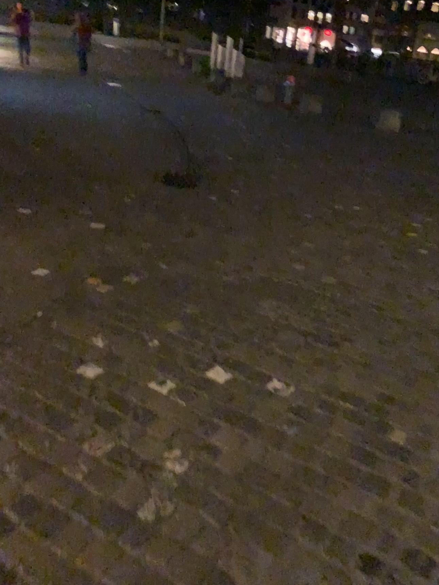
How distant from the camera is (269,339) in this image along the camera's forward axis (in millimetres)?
2680

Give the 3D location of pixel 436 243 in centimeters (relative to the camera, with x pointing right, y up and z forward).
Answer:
(185, 42, 460)

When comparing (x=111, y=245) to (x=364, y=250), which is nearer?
(x=111, y=245)

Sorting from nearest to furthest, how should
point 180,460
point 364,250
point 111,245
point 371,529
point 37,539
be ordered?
point 37,539, point 371,529, point 180,460, point 111,245, point 364,250

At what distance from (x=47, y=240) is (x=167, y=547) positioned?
2.71 m

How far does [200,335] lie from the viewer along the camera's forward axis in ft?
8.68

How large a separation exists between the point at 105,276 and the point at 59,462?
1.64 m

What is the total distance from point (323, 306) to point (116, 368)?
1363 millimetres

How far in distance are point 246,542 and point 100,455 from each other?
56 centimetres

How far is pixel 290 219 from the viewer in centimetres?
486

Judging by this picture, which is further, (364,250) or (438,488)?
(364,250)

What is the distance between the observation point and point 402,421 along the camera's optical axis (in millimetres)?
2157

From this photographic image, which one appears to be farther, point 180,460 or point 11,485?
point 180,460

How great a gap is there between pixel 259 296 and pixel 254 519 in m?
1.71

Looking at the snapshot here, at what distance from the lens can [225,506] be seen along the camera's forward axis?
1.64 meters

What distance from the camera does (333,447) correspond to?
196 cm

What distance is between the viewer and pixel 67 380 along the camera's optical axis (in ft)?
7.07

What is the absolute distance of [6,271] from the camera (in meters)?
3.18

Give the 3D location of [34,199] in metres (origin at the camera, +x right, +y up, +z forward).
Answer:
(-1.57, 0.79, 4.62)

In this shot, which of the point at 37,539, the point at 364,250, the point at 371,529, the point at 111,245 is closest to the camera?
the point at 37,539

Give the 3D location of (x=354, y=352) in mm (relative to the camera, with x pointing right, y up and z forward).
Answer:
(662, -297, 2655)

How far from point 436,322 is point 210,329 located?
4.41 ft

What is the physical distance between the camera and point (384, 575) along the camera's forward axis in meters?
1.47
